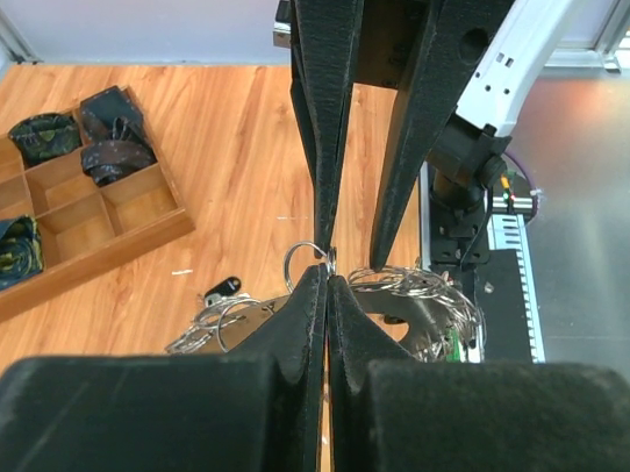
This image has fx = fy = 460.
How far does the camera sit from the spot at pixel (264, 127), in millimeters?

Depth: 681 mm.

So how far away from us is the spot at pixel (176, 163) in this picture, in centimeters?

Somewhere near 66 cm.

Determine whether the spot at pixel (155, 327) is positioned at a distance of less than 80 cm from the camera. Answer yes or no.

Yes.

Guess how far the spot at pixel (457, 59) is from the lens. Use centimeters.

That's 13 cm.

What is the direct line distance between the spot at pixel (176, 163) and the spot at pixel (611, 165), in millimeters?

My estimate is 609 mm.

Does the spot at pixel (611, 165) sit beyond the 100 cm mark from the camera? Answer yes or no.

No.

